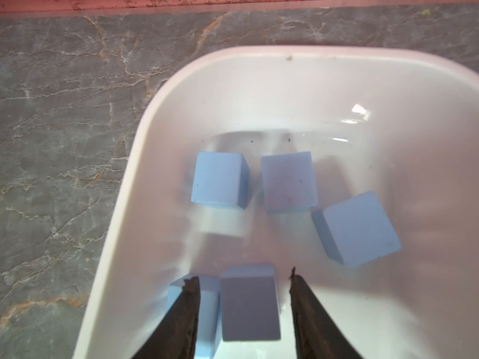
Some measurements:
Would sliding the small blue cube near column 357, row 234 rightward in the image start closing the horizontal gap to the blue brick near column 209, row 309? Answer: no
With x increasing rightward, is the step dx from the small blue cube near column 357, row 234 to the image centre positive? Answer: no
